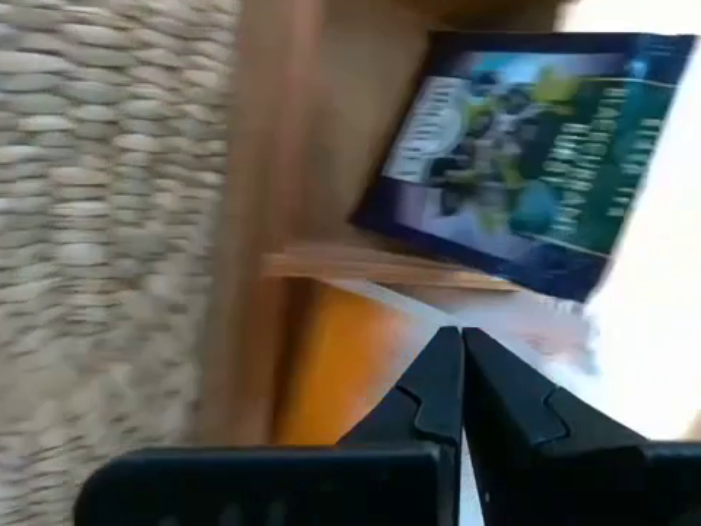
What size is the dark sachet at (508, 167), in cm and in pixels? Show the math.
Real size ≈ 6.4 cm
Endpoints: (472, 266), (560, 32)
Size in pixels = √((560 - 472)² + (266 - 32)²) = 250 px
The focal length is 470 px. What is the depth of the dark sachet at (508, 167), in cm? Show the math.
Distance = focal length × real size / size in pixels = 470 × 6.4 / 250 = 12.0 cm
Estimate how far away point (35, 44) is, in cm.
10.8
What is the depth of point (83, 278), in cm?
11.9
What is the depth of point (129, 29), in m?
0.116
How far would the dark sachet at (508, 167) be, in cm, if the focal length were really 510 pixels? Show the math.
Distance = focal length × real size / size in pixels = 510 × 6.4 / 250 = 13.1 cm
